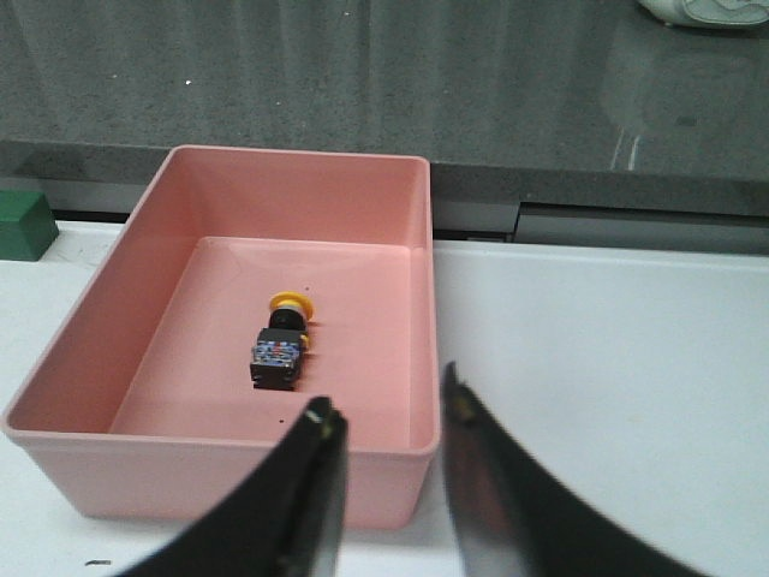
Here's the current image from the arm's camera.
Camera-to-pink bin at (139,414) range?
0.446m
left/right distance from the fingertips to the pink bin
Left: 0.185m
